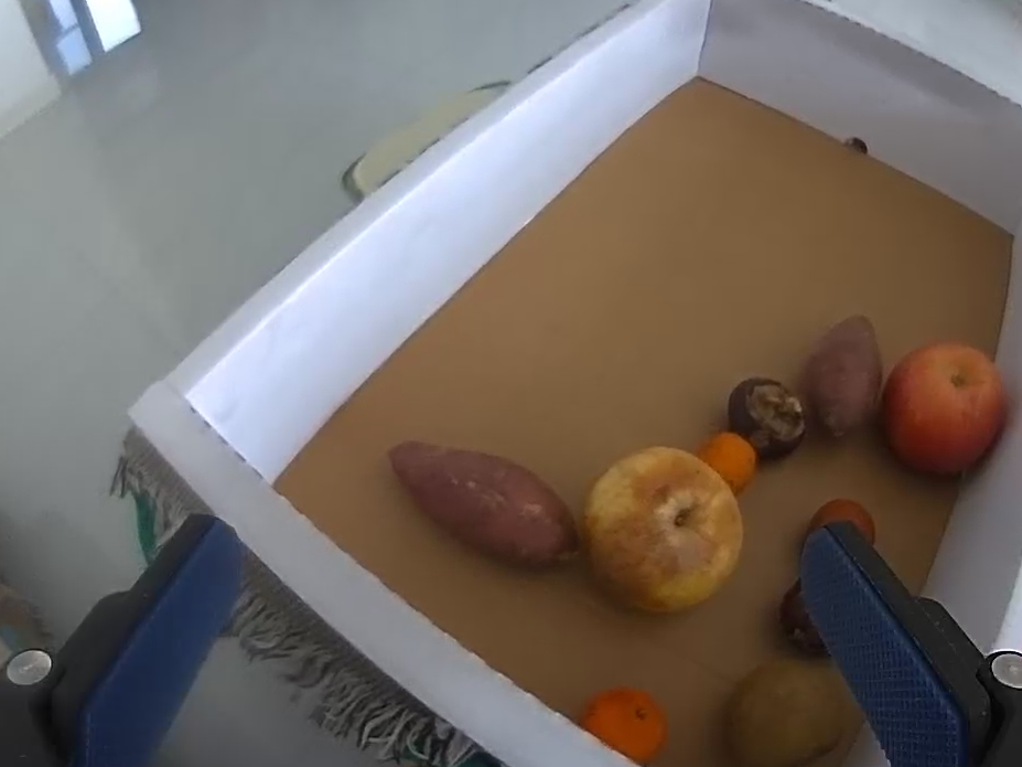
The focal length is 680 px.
Question: Which direction, right or left from the camera's perspective, does the blotchy yellow apple at (664, 521) travel if someone pushes it directly away from the sweet potato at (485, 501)?
Answer: right

Question: Would a robot that believes the red apple at (945, 406) is further left than the sweet potato in this view be mistaken?
Answer: yes

Question: Would pushing the blotchy yellow apple at (664, 521) to the right, as seen from the camera, move it toward the red apple at (945, 406)?
Answer: yes

Question: Hit the white-walled box at (253, 396) sideways toward the nearest side edge of the frame. Which way is that, right or left?
Answer: left

